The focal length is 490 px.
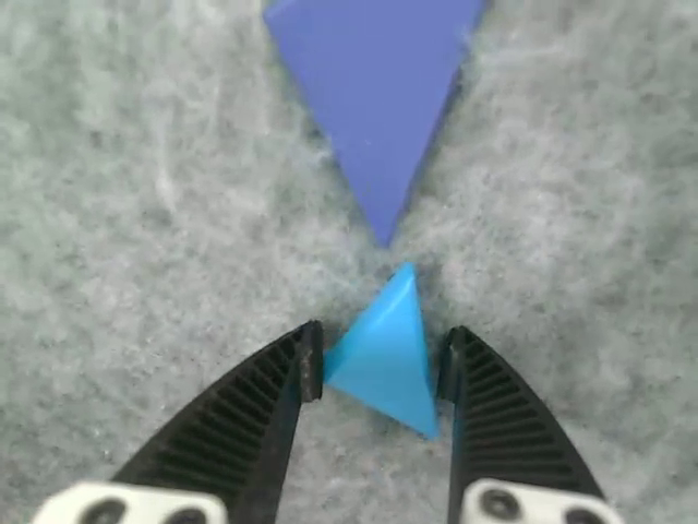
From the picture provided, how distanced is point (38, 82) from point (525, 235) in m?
0.102

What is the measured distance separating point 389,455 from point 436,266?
59 millimetres

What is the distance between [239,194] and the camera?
0.338 ft

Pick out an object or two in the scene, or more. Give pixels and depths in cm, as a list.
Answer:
- light blue triangle [395,377]: 10.9 cm

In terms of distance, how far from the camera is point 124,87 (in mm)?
94

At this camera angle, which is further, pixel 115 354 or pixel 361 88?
pixel 115 354

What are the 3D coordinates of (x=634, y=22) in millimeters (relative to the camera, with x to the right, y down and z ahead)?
(52, -42, 88)

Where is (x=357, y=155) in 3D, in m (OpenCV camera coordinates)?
(0.003, -0.019, 0.091)

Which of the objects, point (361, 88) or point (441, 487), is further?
point (441, 487)

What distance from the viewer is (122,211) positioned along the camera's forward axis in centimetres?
10.5

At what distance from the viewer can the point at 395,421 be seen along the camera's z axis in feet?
0.430

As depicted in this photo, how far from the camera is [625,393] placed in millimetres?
127

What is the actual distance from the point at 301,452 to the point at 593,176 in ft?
0.326

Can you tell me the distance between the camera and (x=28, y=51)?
91 mm

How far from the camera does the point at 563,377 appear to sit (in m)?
0.124

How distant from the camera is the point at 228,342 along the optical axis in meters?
0.120

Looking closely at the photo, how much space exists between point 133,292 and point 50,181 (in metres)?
0.029
